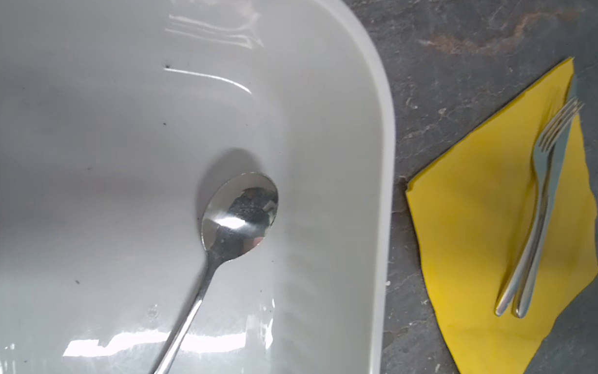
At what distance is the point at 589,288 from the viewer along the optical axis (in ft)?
1.222

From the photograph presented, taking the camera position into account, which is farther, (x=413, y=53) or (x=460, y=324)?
(x=460, y=324)

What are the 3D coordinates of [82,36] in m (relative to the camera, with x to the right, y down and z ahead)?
(-0.088, -0.057, 0.123)

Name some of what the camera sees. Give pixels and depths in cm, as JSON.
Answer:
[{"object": "fork", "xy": [546, 141], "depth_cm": 30.3}, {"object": "paper napkin", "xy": [478, 232], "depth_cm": 27.0}, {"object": "spoon", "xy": [199, 293], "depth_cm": 15.5}]

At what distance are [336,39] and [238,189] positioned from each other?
0.069m

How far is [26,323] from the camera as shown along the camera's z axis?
0.117m

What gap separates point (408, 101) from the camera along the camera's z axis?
226mm

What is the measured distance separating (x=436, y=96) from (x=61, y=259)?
0.774 feet

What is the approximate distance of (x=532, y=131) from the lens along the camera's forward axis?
29.5 cm

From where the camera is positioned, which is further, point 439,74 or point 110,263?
point 439,74

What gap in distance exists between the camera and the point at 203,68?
0.491 ft

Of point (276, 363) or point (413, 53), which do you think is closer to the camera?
point (276, 363)

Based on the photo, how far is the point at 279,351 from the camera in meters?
0.178

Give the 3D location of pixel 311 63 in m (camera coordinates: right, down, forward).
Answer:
(0.003, -0.045, 0.135)

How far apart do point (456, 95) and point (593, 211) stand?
21.1 cm

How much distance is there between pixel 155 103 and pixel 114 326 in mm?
99

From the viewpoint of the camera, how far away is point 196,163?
0.501 feet

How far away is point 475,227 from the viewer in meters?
0.268
